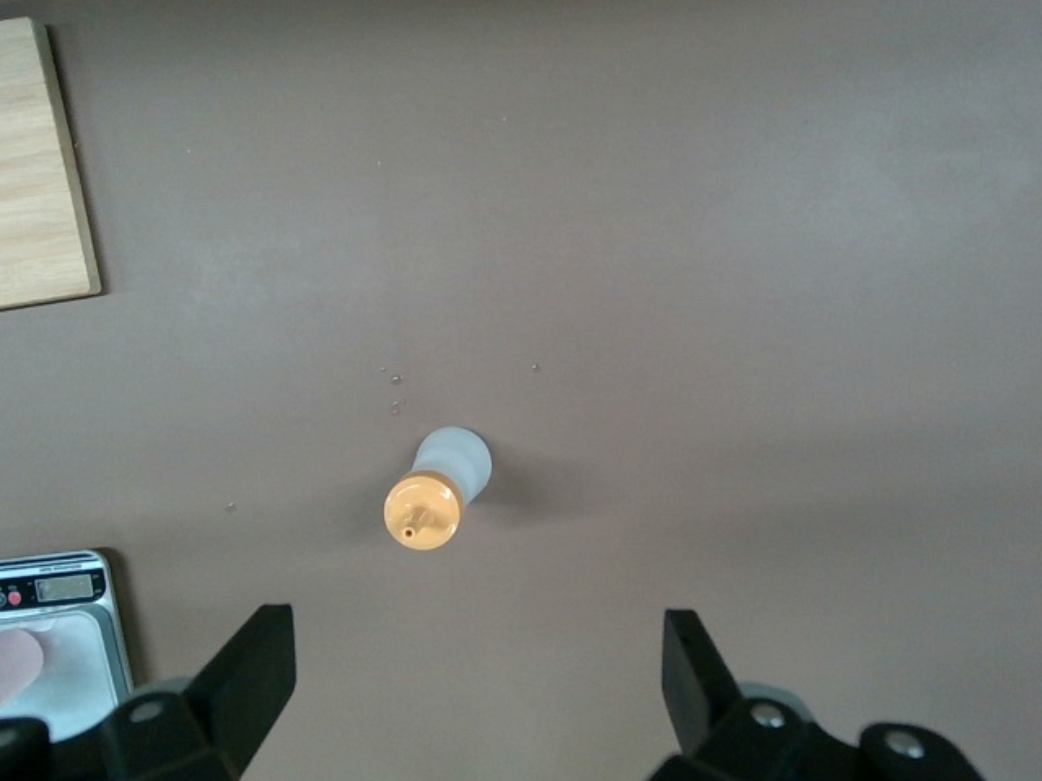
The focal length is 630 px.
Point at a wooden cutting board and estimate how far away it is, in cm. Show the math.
Pixel: (49, 264)
Edges: (50, 54), (50, 300)
Size in pixels = 300 - 54 = 246 px
Real size ≈ 22.0 cm
Depth = focal length × real size / size in pixels = 630 × 22.0 / 246 = 56.3 cm
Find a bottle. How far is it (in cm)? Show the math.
Pixel: (450, 472)
Edges: (411, 470), (464, 505)
Size in pixels = √((464 - 411)² + (505 - 470)²) = 64 px
Real size ≈ 4.5 cm
Depth = focal length × real size / size in pixels = 630 × 4.5 / 64 = 44.3 cm
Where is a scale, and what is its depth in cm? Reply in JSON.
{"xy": [56, 597], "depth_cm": 60.3}
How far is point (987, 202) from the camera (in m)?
0.551
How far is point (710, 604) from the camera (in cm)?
60.0
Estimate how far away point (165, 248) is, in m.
0.583
